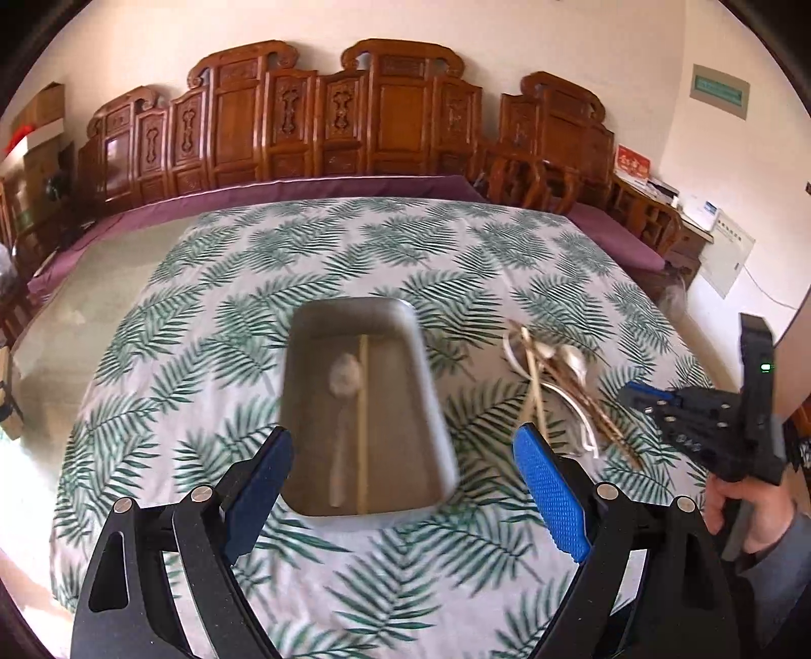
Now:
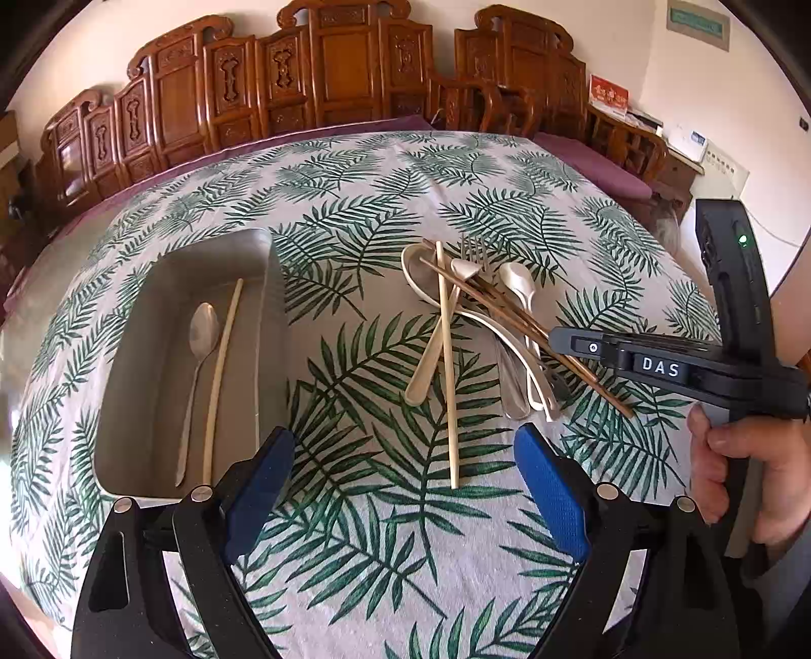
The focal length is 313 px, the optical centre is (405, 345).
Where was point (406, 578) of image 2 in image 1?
[518, 559]
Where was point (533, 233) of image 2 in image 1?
[580, 319]
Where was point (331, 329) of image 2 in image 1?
[453, 388]
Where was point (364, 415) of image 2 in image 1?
[485, 451]
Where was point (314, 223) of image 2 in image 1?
[416, 291]
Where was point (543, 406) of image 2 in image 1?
[593, 448]
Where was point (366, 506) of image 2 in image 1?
[492, 512]
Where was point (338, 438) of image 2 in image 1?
[469, 467]
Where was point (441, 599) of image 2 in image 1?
[539, 571]
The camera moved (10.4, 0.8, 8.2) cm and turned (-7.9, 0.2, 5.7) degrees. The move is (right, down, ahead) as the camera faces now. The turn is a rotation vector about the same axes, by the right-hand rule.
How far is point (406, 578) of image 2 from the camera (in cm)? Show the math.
Same point in image 1: (518, 559)
Lens distortion: too large to triangulate
Depth by eye ~ 13.3 cm
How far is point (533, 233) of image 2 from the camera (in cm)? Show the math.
Same point in image 1: (580, 319)
Lens distortion: too large to triangulate
Depth by eye ~ 32.5 cm
